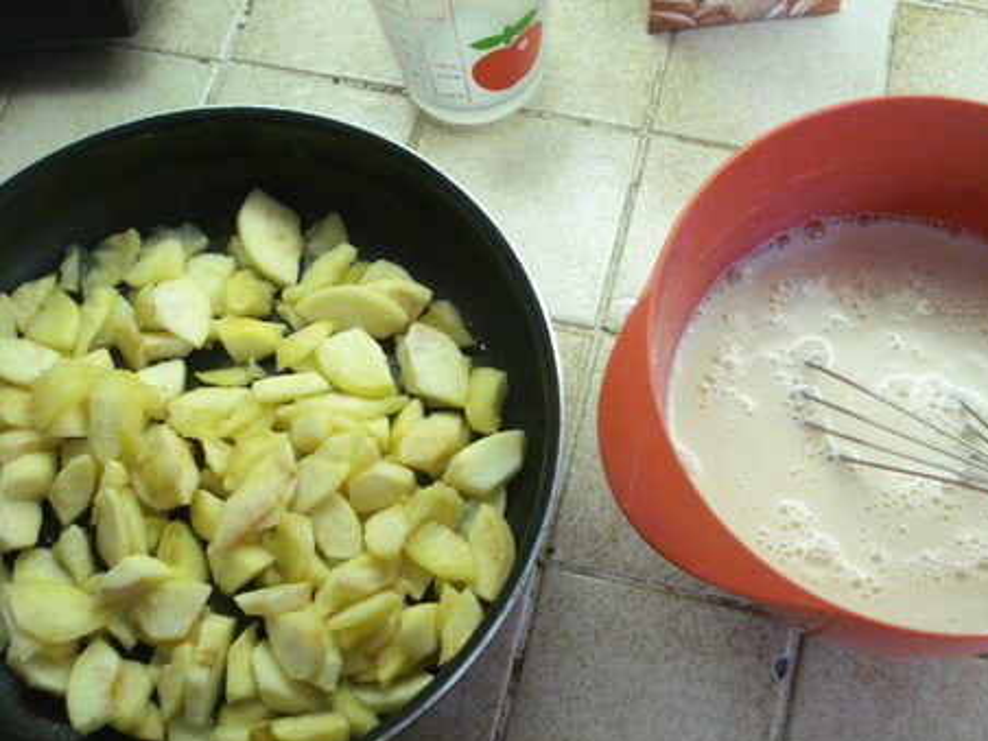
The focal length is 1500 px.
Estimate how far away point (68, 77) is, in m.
0.718
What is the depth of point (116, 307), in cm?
63.9
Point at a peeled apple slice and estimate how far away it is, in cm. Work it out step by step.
Position in the image: (272, 237)
Opposite edges: (252, 191), (289, 283)
Span in pixels = √((289 - 252)² + (283 - 191)²) = 99 px
Physical span ≈ 4.3 cm
Distance from the camera = focal length × physical span / span in pixels = 1500 × 4.3 / 99 = 65.2 cm
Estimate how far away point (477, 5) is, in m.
0.642
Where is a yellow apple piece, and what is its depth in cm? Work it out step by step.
Position in the image: (355, 309)
Opposite edges: (302, 300), (407, 320)
Span in pixels = √((407 - 302)² + (320 - 300)²) = 107 px
Physical span ≈ 4.5 cm
Distance from the camera = focal length × physical span / span in pixels = 1500 × 4.5 / 107 = 63.1 cm
